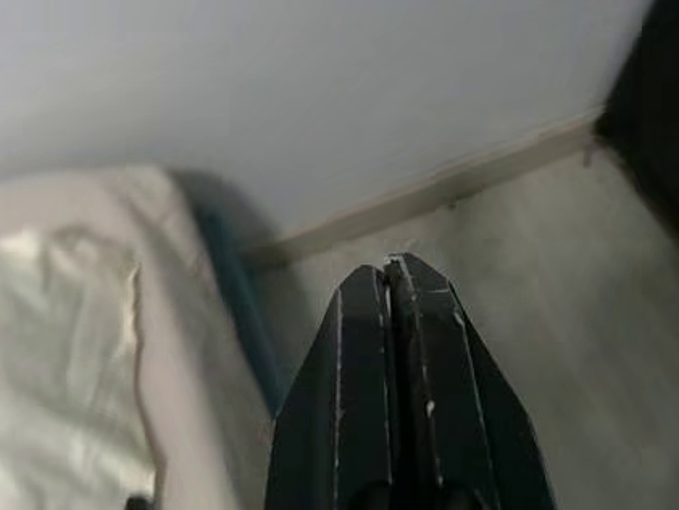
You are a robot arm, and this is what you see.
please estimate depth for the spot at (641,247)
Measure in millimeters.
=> Roughly 873mm
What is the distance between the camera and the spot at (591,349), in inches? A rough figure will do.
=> Roughly 33in
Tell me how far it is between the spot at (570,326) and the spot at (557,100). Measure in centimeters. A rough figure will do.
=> Roughly 28cm
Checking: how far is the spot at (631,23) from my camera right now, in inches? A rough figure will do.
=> Roughly 28in
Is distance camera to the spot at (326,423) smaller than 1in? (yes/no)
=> No
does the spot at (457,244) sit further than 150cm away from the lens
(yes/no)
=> No
